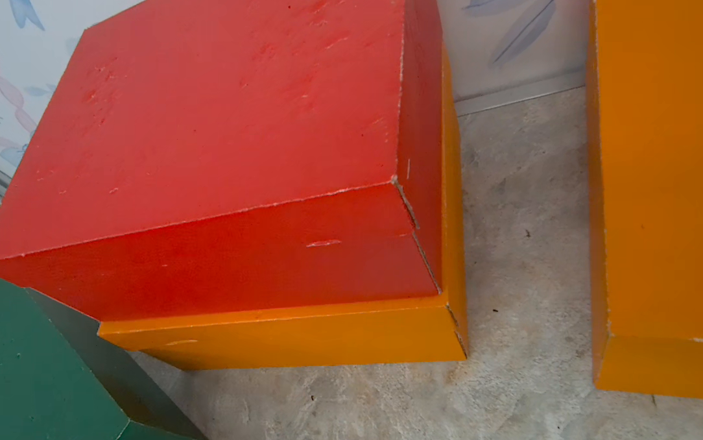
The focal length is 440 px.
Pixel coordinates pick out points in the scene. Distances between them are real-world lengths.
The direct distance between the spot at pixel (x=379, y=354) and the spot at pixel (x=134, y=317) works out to 22.6 cm.
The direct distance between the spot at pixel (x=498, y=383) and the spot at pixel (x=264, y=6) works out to 32.8 cm.
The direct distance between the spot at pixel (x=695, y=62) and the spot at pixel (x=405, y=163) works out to 23.3 cm.
